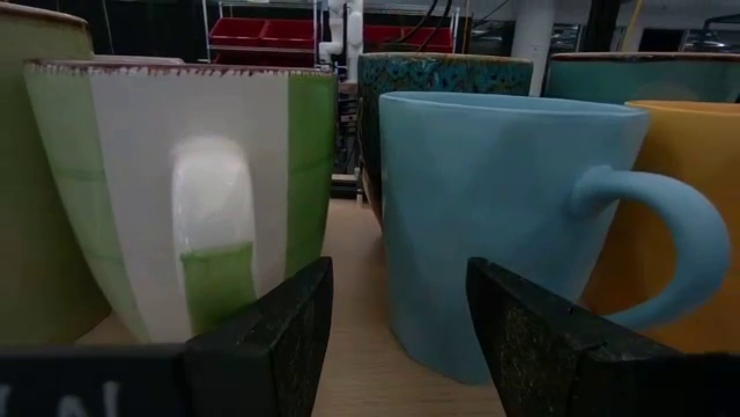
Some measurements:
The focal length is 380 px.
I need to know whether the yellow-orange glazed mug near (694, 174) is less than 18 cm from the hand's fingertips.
Yes
